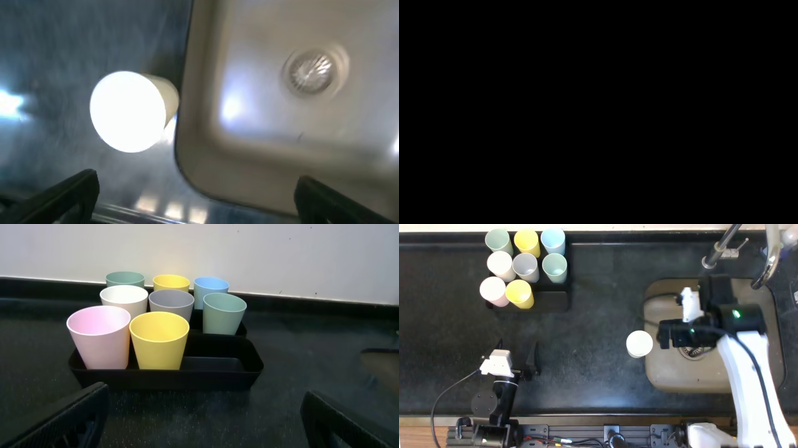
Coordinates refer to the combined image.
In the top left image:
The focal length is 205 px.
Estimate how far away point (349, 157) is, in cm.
25.4
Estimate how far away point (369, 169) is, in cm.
25.2
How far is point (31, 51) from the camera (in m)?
0.29
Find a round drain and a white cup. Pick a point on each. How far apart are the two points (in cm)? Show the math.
Round drain: at (309, 67), depth ≈ 23.6 cm
White cup: at (127, 110), depth ≈ 19.2 cm
Gap across the image ≈ 20.3 cm
Depth gap = 23.6 − 19.2 = 4.4 cm
Total distance = √(gap across the image² + depth gap²) = √(20.3² + 4.4²) = 20.8 cm
